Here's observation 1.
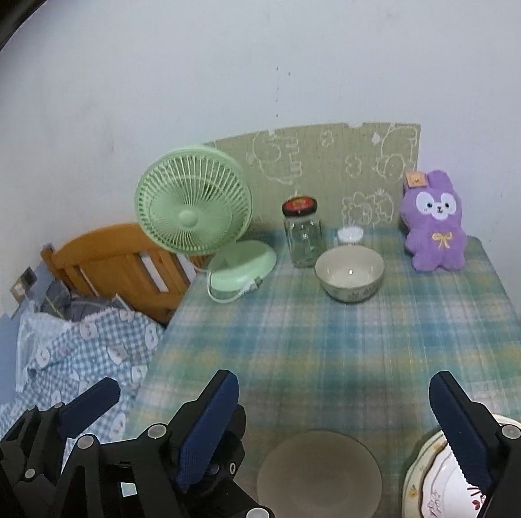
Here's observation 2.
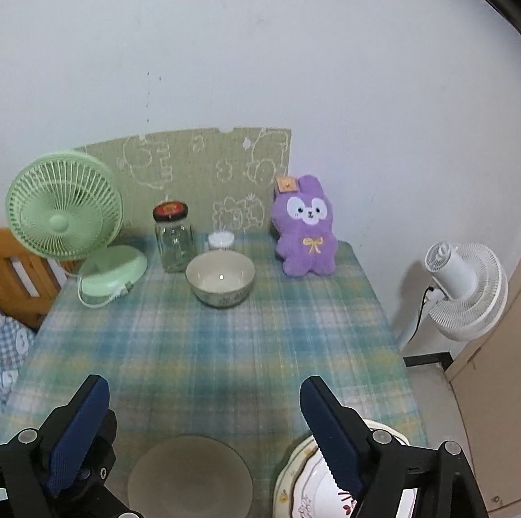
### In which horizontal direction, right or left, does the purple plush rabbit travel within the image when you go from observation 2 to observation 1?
Right

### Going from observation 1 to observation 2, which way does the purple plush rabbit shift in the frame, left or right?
Left

